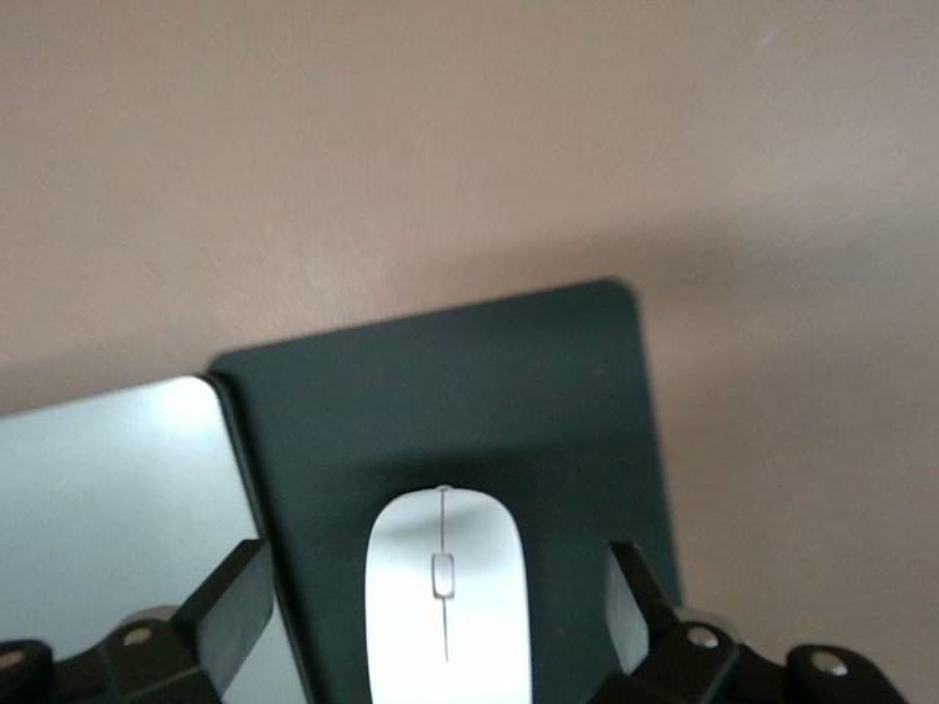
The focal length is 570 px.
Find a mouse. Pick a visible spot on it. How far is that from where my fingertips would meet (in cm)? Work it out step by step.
Where the fingertips would meet: at (438, 573), depth ≈ 16.4 cm
Mouse: at (445, 558), depth ≈ 19.8 cm
Forward = object depth − fingertip depth = 19.8 − 16.4 = 3.4 cm
Right of the fingertips ≈ 0.0 cm
Down from the fingertips ≈ 0.7 cm
Total distance = √(forward² + right² + down²) = √(3.4² + 0.0² + 0.7²) = 3.5 cm
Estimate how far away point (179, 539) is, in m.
0.20
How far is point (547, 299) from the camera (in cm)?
20.1
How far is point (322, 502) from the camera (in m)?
0.21
